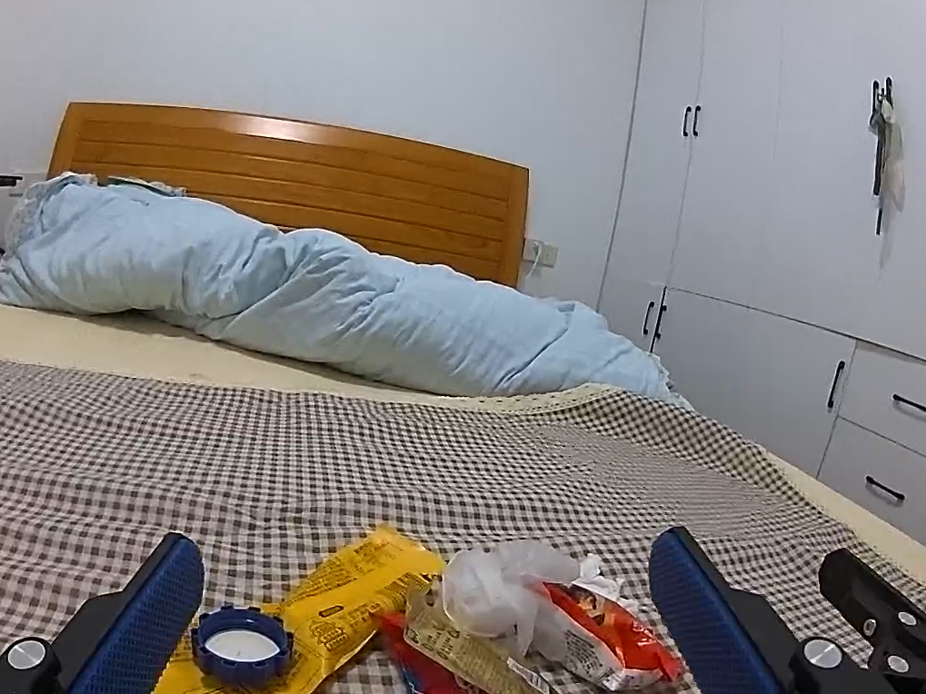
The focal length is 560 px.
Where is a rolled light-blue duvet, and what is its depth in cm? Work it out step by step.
Position in the image: (295, 298)
Edge pixels: (330, 366), (356, 243)
Span in pixels = √((356 - 330)² + (366 - 243)²) = 126 px
Physical span ≈ 21.3 cm
Depth = focal length · physical span / span in pixels = 560 · 21.3 / 126 = 94.7 cm
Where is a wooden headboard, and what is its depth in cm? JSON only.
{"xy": [295, 171], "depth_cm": 182.0}
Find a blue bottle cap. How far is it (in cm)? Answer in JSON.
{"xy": [241, 645], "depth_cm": 25.2}
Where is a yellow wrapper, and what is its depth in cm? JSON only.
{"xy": [304, 643], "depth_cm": 27.4}
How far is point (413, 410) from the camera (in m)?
0.803
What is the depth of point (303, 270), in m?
0.908
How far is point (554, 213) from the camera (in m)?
2.163
